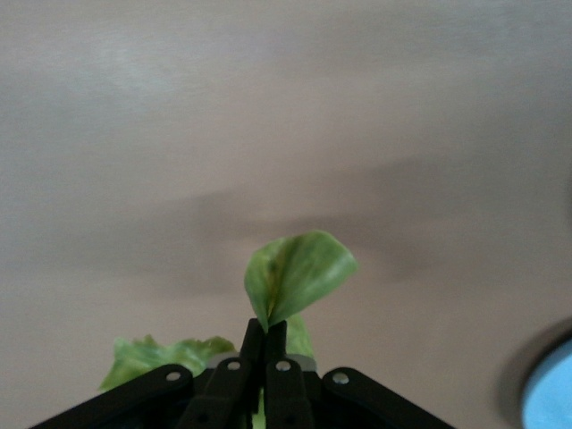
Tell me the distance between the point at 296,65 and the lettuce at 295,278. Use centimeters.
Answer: Around 14.6 centimeters
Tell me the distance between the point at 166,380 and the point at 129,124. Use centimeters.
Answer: Around 19.3 centimeters
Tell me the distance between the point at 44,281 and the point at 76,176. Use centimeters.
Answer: Around 10.9 centimeters
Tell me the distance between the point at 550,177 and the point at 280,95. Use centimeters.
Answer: Around 21.1 centimeters
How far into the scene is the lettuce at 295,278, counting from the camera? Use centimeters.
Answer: Around 15.4 centimeters
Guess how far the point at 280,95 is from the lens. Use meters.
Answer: Around 0.234 meters
